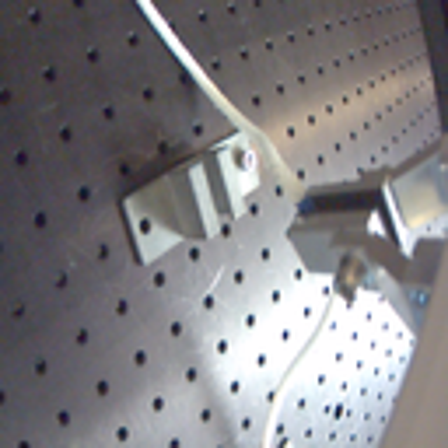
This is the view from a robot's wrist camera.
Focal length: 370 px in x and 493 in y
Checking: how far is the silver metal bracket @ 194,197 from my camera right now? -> 0.182 metres.
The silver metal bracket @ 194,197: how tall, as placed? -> 0.029 metres.
